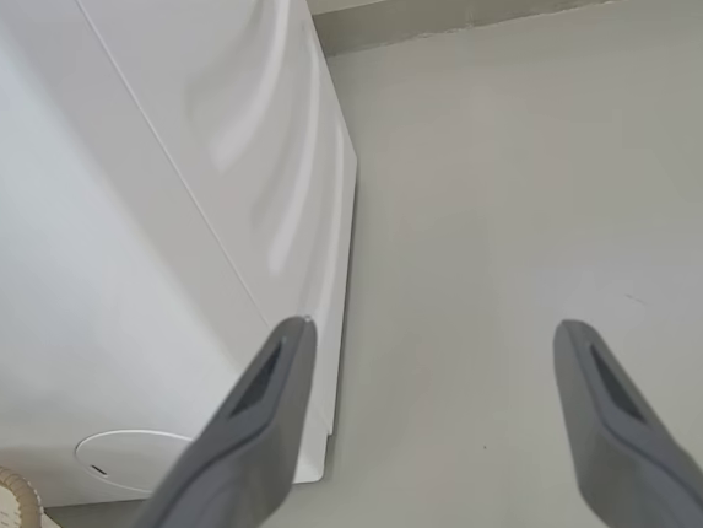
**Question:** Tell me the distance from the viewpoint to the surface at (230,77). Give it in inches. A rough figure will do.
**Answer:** 16in

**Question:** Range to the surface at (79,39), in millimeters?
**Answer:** 253mm

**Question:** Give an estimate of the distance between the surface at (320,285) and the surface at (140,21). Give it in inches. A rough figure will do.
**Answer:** 11in

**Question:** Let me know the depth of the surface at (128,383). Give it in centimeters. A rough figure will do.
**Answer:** 36cm

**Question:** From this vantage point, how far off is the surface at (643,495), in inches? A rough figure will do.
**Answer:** 3in

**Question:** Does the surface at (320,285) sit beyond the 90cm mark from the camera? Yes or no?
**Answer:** no

